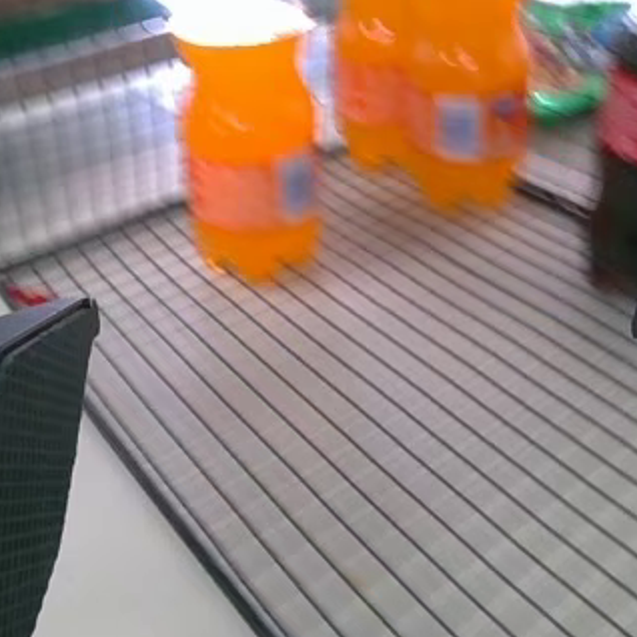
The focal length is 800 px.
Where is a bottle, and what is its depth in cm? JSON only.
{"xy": [243, 27], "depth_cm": 31.7}
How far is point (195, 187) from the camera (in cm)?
35.8
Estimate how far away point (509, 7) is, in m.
0.367
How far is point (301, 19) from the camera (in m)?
0.337
